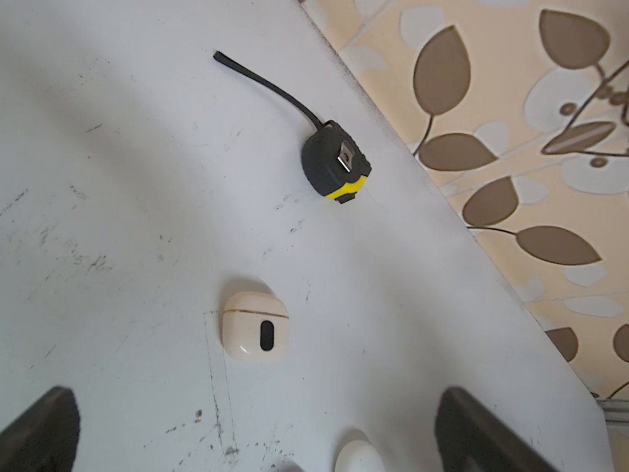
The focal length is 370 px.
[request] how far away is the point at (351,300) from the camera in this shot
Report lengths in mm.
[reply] Depth: 375 mm.
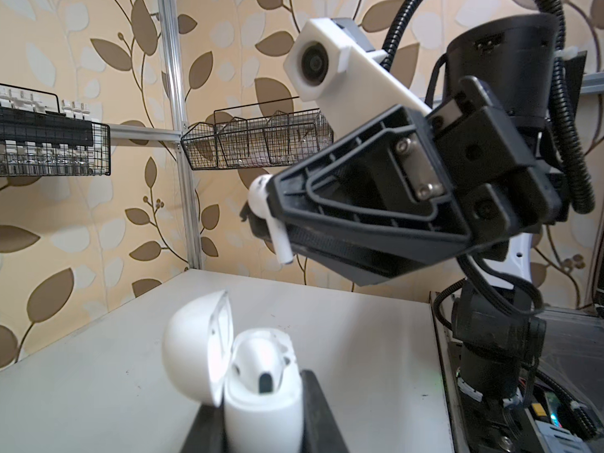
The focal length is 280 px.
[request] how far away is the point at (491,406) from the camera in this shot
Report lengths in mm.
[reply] Depth: 378 mm.
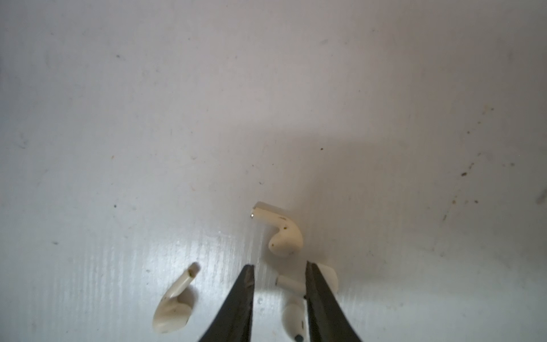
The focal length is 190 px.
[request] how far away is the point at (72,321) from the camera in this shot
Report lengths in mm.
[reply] Depth: 108 mm.
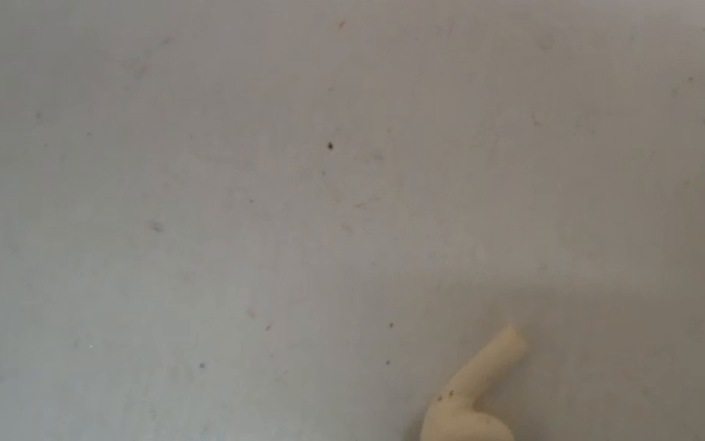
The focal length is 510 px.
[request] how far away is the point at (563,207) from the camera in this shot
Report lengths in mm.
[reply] Depth: 105 mm.
